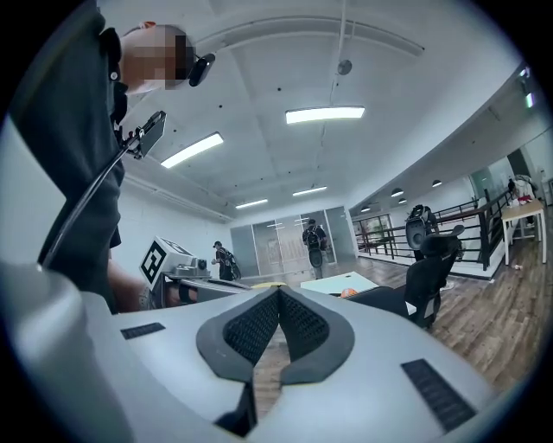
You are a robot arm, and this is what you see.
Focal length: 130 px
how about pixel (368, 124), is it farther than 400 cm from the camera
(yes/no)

No.

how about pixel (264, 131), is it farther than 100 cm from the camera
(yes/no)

Yes.

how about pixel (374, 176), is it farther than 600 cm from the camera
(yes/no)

No.

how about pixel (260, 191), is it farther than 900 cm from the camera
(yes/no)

No.

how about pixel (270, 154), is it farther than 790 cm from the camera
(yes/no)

No.

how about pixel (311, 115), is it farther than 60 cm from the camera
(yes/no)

Yes.

